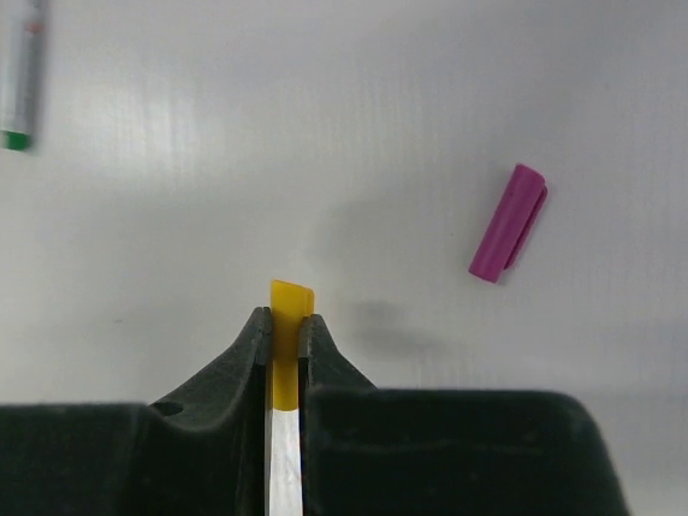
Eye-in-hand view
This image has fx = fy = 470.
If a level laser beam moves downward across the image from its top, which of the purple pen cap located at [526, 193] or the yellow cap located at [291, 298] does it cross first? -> the purple pen cap
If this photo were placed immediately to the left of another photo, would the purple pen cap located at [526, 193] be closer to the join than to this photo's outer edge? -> yes
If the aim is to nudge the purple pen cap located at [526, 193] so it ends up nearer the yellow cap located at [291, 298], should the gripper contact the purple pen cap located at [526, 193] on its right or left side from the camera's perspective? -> right
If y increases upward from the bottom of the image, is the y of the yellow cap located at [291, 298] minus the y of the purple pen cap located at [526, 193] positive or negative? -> negative
